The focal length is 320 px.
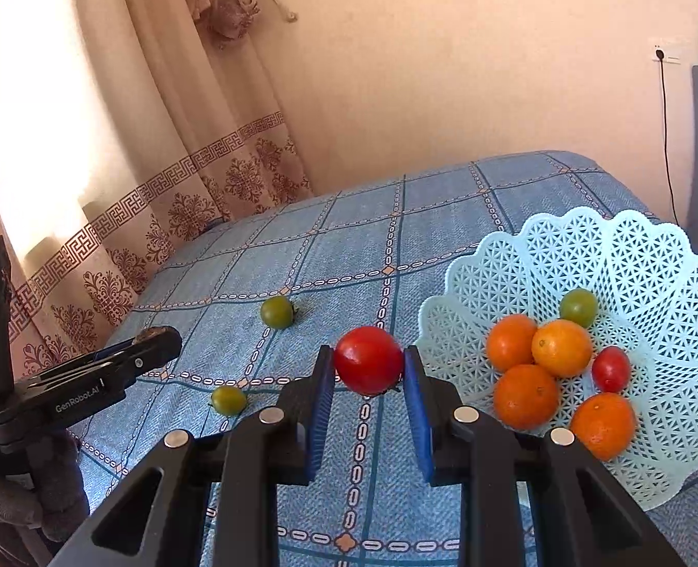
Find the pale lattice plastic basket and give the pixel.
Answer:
(669, 310)

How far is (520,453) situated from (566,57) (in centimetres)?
123.1

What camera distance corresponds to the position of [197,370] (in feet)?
1.009

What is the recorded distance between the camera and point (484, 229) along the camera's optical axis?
0.316m

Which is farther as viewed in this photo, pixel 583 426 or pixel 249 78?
pixel 249 78

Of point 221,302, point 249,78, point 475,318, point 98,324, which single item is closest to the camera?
point 475,318

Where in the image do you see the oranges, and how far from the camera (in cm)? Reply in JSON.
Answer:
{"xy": [525, 395], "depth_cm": 14.4}

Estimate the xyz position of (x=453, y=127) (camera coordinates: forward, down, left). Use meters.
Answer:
(0.983, -0.553, -0.366)

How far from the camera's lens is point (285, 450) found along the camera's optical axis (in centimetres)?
7.0

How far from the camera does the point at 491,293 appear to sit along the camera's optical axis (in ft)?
0.726

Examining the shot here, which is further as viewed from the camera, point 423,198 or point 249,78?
point 249,78

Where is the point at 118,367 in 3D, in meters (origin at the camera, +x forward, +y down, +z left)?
(0.129, 0.044, 0.121)

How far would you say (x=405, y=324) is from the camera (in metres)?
0.269

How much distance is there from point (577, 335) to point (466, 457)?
0.134 meters

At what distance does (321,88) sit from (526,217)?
0.996 meters

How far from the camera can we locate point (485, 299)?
8.64 inches

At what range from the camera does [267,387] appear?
0.870 ft

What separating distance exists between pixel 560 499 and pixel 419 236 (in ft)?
1.100

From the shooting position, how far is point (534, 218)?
214 millimetres
